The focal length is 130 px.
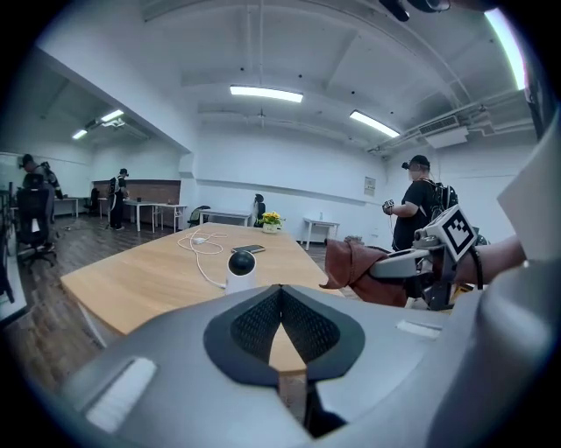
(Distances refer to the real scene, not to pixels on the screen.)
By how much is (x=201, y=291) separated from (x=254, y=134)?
3682 millimetres

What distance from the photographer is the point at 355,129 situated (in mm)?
2848

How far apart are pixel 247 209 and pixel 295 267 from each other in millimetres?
2990

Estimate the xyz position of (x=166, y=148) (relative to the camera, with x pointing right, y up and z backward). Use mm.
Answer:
(-3203, 2058, -2758)

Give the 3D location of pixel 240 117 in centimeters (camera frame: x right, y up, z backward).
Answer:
(-97.3, 257.3, -272.0)

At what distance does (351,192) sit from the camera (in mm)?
3467

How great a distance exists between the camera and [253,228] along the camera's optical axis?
47.88 inches

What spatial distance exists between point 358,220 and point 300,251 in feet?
12.04

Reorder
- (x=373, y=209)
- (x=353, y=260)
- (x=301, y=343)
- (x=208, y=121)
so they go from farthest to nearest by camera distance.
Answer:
(x=373, y=209), (x=208, y=121), (x=353, y=260), (x=301, y=343)

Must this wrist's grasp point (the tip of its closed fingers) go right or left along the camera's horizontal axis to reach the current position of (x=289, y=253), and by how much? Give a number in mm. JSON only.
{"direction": "right", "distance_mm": 42}

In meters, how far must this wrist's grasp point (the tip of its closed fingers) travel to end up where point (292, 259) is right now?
0.49

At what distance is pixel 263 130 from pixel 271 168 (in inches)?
41.46

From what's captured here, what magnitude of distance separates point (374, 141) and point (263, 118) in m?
3.09

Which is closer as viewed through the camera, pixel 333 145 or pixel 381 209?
pixel 333 145

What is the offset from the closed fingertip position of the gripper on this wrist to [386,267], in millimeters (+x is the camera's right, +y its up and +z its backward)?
(152, -17, -53)

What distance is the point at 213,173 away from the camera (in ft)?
10.04

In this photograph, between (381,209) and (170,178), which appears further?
(381,209)

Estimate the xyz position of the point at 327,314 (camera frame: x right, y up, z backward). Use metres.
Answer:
(0.028, -0.055, -0.066)

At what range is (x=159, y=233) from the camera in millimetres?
2559

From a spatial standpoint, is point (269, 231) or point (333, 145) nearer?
point (269, 231)

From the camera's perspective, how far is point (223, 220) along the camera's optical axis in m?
3.28

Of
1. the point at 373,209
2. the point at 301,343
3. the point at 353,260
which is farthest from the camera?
the point at 373,209

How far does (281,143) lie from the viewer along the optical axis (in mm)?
3117

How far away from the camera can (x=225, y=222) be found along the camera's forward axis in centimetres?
329.2

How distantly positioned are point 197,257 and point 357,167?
4.26m

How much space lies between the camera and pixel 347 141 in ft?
10.32

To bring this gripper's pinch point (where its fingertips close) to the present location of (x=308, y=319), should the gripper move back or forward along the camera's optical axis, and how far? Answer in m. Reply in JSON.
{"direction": "back", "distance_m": 0.037}
